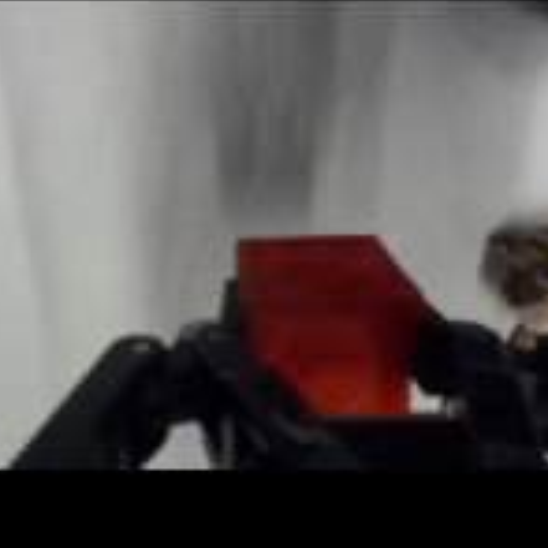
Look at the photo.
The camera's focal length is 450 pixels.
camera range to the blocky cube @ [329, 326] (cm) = 13.1
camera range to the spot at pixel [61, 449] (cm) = 7.9
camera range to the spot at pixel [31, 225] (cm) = 29.0
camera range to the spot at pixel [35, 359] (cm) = 32.7
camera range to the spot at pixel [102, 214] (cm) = 29.1
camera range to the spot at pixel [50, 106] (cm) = 26.3
